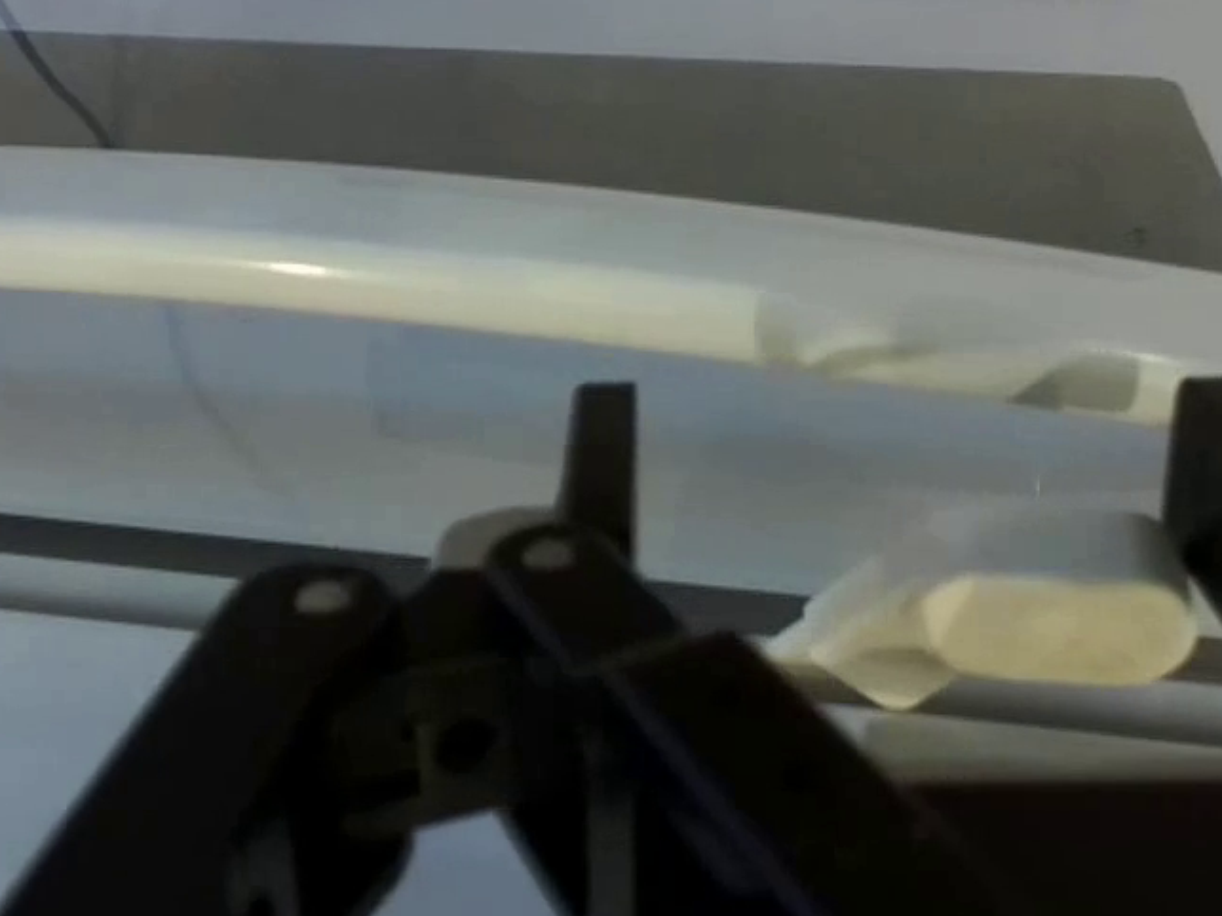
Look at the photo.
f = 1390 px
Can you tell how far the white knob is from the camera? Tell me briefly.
The distance between the lens and the white knob is 0.161 metres.
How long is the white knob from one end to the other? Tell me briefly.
The physical length of the white knob comes to roughly 0.048 metres.
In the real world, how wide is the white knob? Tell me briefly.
Width-wise, the white knob comes in at 0.019 metres.
